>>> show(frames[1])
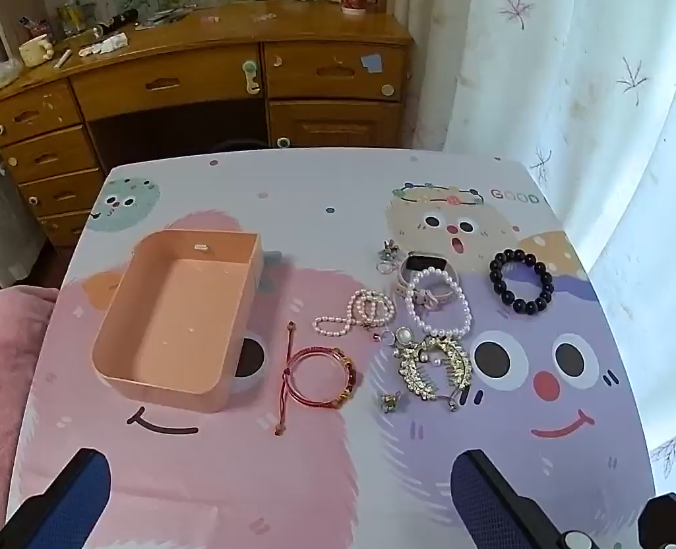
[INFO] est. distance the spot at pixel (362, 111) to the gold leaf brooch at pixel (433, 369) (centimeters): 79.4
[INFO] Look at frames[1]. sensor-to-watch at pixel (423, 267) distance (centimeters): 44.4
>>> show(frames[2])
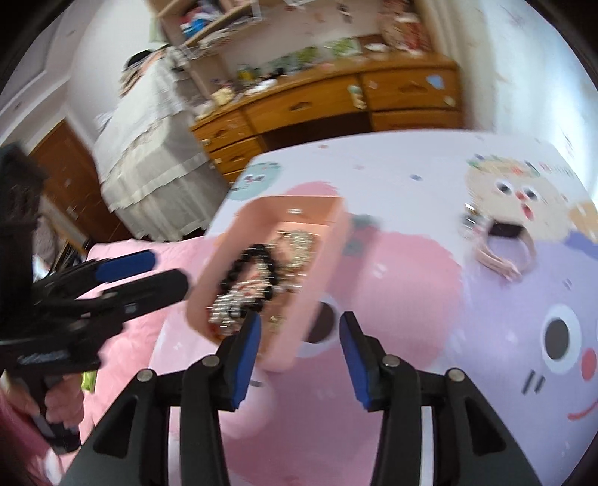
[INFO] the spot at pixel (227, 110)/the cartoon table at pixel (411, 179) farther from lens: spot at pixel (227, 110)
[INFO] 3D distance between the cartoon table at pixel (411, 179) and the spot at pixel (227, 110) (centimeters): 88.9
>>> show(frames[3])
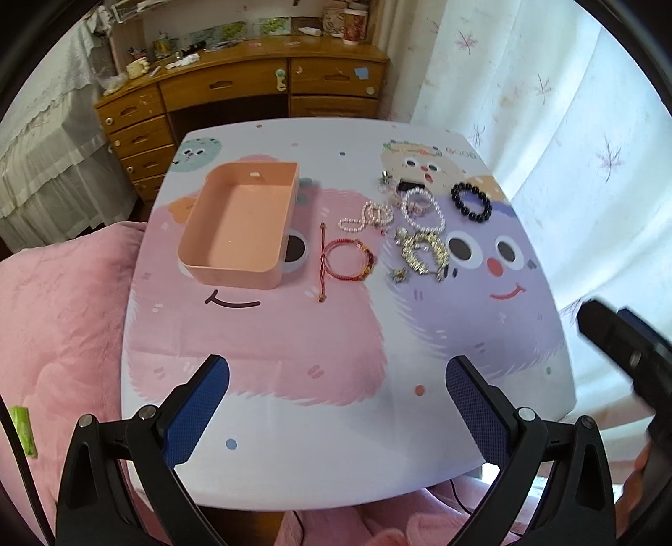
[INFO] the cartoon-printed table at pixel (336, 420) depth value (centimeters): 24.4
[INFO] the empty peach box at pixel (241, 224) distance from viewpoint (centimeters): 33.6
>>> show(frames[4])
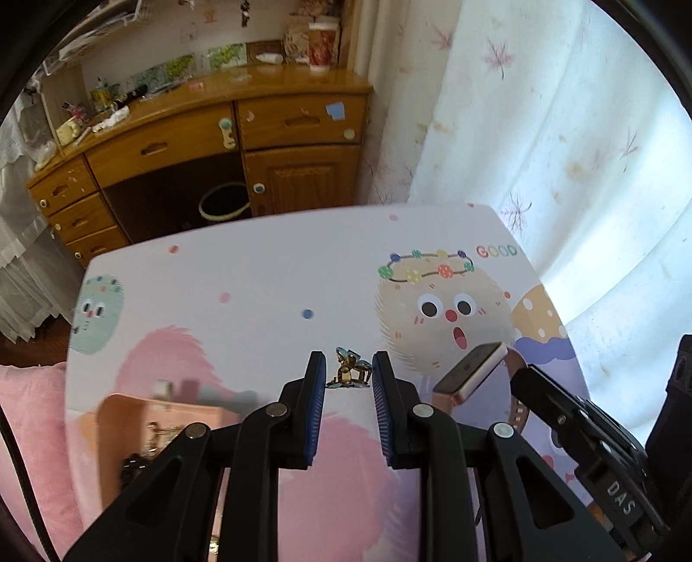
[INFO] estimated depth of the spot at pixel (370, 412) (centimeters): 21.7
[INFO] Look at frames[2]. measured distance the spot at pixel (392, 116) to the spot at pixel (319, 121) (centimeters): 28.6
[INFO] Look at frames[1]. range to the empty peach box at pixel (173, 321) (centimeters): 38.7
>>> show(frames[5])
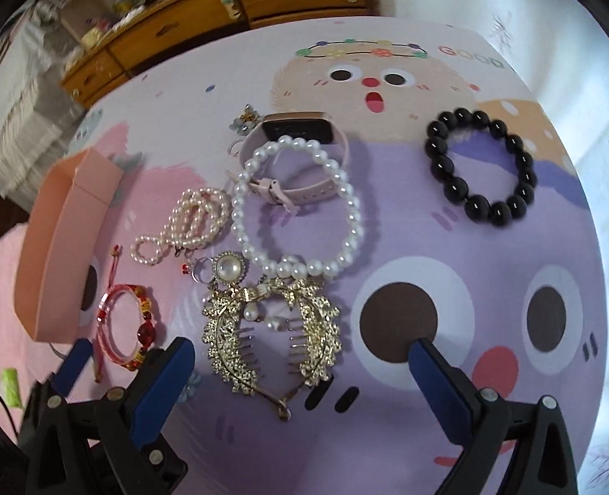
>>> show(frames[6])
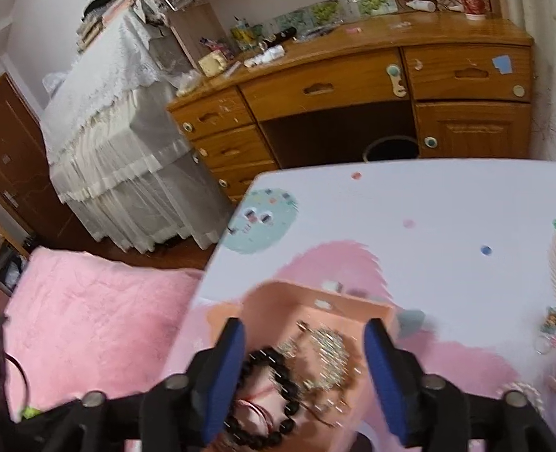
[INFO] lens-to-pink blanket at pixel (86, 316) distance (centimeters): 68.3
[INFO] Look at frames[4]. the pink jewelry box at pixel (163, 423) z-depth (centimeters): 18.3
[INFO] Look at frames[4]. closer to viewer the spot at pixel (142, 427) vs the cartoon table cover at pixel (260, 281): spot at pixel (142, 427)
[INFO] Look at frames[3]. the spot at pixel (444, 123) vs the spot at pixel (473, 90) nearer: spot at pixel (473, 90)
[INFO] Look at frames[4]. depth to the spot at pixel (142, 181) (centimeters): 73.6
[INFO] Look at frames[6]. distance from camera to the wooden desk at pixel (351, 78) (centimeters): 69.9
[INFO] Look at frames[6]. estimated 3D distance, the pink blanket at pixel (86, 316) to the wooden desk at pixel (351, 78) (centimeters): 97.2
